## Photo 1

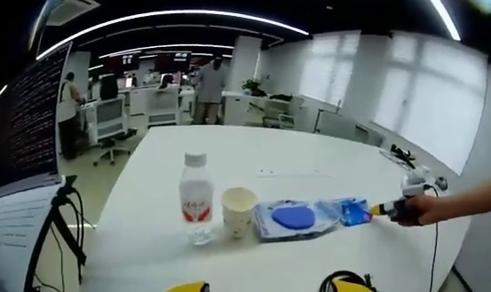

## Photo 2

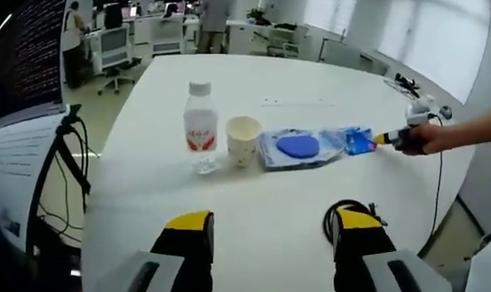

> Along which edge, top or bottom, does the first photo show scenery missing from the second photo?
top
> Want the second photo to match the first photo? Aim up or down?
up
